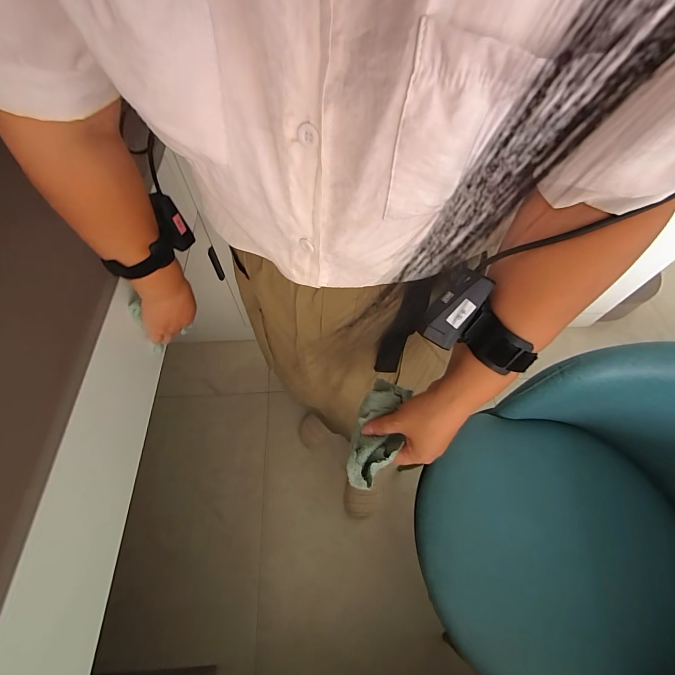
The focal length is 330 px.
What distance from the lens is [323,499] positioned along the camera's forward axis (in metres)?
1.020

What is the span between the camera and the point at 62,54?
0.189 m

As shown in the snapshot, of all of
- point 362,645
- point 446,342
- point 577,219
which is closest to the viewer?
point 577,219

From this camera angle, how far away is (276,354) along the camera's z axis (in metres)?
0.575

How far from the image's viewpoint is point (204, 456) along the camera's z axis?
1.100 metres

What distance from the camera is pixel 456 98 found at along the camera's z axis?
142mm

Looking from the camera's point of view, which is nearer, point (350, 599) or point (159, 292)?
point (159, 292)

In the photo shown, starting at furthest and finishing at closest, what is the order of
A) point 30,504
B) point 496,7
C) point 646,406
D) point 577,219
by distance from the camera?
point 646,406, point 30,504, point 577,219, point 496,7

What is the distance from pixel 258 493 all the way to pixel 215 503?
0.435 feet

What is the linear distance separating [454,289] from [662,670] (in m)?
0.749

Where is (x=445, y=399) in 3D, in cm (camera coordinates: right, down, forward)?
(9.9, 5.7, 30.3)

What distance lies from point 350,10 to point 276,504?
1.105 metres

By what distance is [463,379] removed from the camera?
292 mm

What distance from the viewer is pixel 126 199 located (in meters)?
0.324

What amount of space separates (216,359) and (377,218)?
1.134m

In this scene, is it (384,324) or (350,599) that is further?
(350,599)

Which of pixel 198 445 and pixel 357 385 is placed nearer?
pixel 357 385

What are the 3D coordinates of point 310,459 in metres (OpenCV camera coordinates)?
(-0.087, 0.393, 1.064)

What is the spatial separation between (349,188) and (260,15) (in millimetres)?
83

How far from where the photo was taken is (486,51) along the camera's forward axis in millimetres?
125

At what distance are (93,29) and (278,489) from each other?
107.9 cm

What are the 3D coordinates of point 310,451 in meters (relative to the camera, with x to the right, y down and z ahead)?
(-0.088, 0.371, 1.076)

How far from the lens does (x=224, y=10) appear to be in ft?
0.493
